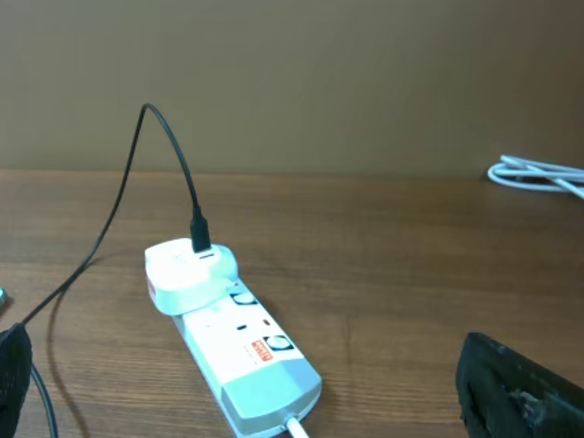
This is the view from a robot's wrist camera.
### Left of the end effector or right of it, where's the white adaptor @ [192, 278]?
left

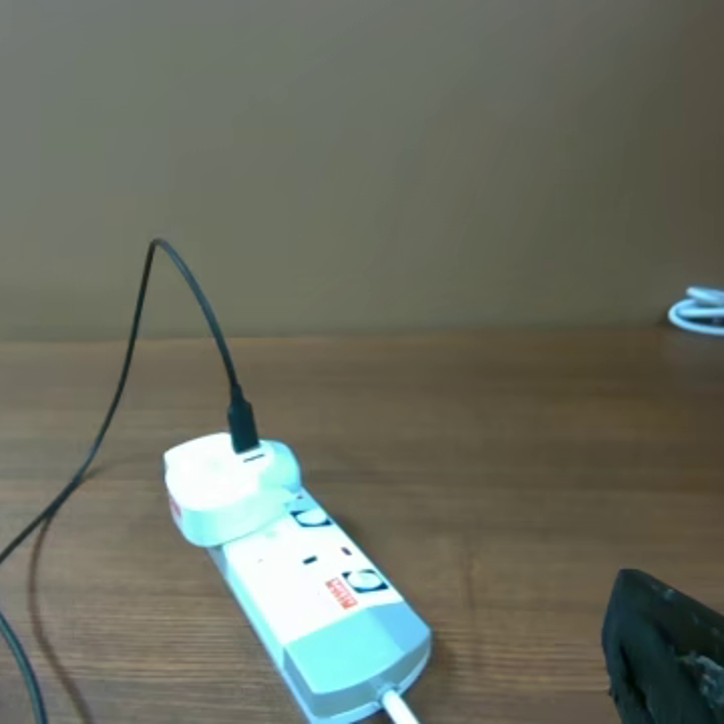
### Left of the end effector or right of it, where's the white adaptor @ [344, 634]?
right

